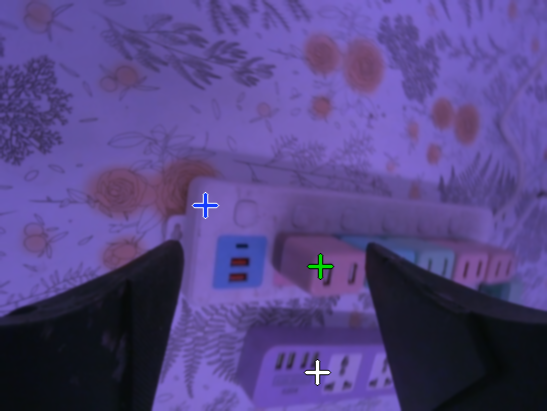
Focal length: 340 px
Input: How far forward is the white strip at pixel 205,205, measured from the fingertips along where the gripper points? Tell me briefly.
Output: 4.3 cm in the pointing direction.
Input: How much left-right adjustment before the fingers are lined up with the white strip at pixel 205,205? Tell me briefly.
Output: Roughly 3.9 cm left.
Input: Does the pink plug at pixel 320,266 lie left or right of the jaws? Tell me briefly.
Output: I'm going with right.
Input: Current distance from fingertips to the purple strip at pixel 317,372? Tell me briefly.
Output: It's 15.6 cm.
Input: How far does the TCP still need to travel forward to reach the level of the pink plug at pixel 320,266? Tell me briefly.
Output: 1.2 cm.
